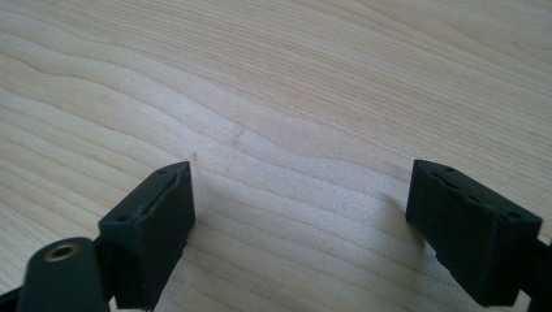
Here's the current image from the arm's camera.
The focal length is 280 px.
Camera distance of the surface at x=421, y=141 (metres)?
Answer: about 0.119m
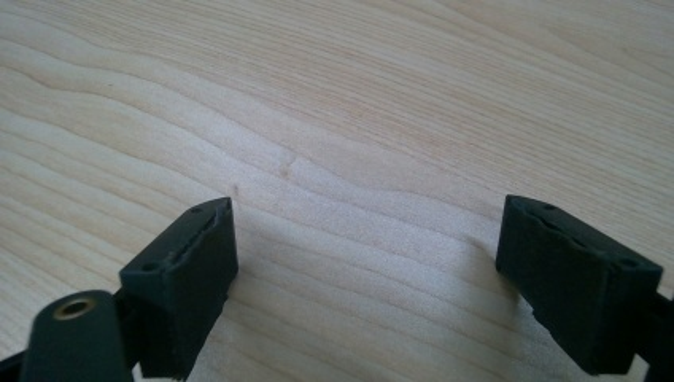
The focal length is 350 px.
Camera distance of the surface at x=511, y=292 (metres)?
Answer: about 0.099m
